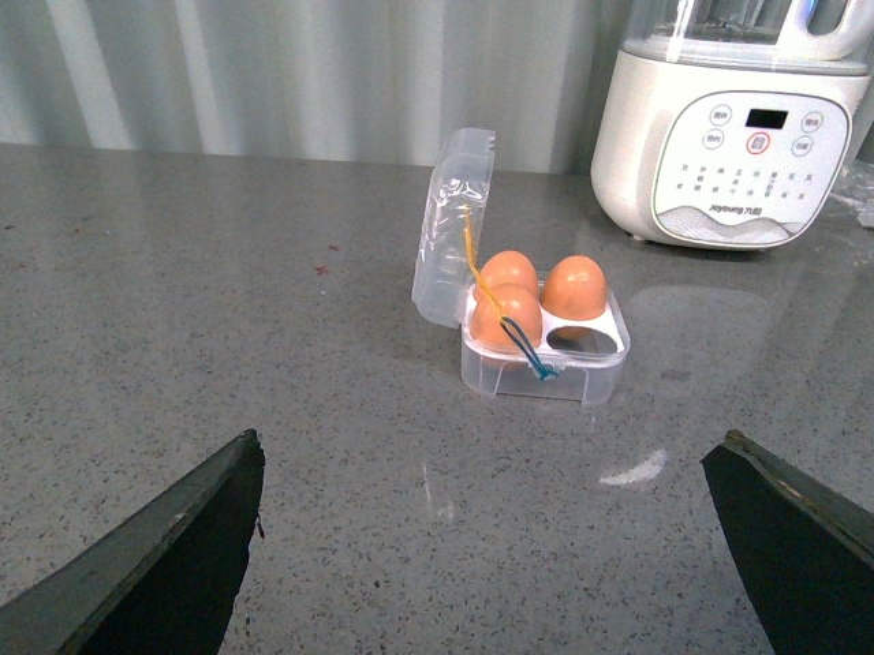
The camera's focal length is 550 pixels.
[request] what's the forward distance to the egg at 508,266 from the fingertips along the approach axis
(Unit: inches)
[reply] 9.6
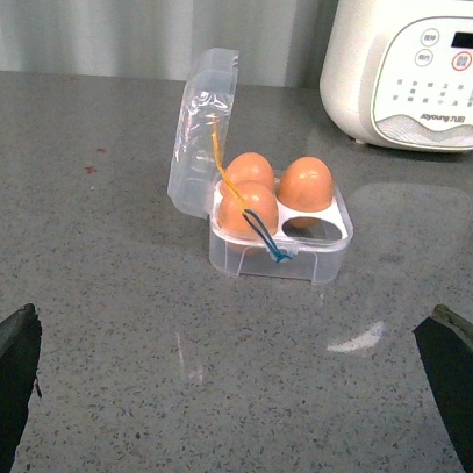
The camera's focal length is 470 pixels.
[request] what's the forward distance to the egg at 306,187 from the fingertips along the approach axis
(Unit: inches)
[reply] 9.2
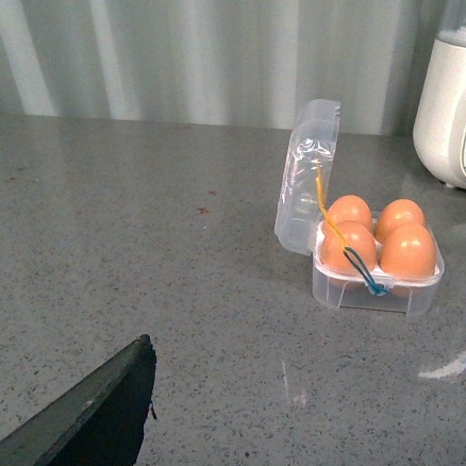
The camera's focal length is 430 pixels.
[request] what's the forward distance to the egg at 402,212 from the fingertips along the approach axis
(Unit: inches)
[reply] 9.6
